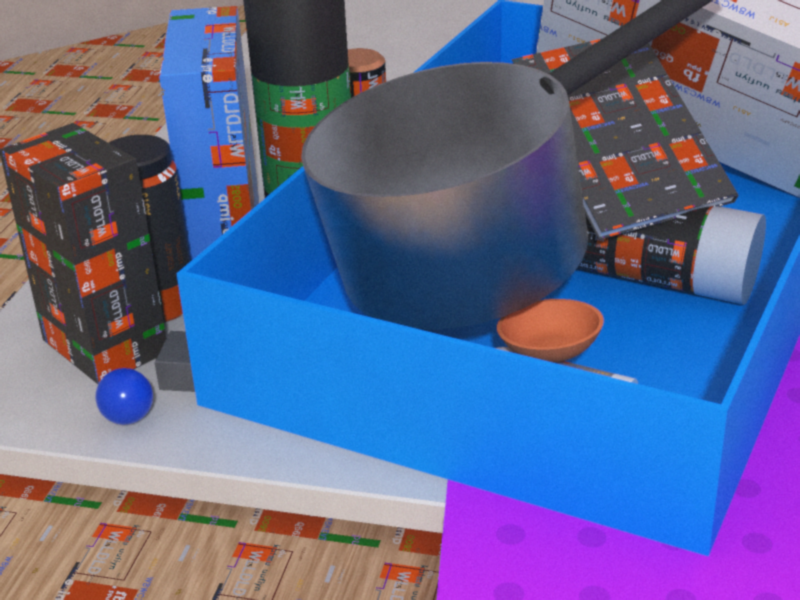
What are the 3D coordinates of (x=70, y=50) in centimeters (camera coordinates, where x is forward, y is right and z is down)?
(327.5, -83.9, -63.5)

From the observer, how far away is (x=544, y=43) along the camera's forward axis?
1.24 meters

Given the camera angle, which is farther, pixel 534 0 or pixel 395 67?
pixel 534 0

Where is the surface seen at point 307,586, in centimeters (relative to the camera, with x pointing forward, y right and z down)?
(167.7, -12.1, 37.4)

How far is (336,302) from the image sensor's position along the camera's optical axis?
3.622 ft

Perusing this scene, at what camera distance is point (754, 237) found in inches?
40.98

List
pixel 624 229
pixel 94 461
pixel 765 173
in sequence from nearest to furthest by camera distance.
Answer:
pixel 94 461 < pixel 624 229 < pixel 765 173

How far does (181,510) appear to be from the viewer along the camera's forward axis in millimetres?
1809

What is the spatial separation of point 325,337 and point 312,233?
0.715 feet

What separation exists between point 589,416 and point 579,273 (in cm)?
32.2

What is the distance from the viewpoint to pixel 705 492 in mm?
812

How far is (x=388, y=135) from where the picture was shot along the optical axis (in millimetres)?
1042

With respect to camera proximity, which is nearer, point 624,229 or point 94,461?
point 94,461

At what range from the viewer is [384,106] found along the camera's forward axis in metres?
1.03

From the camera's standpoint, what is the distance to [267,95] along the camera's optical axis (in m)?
1.13

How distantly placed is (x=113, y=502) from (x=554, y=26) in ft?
3.26

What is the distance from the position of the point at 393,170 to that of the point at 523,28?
0.39m

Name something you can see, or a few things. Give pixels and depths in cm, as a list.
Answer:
- box (208, 121): 106.4 cm
- book (636, 145): 107.9 cm
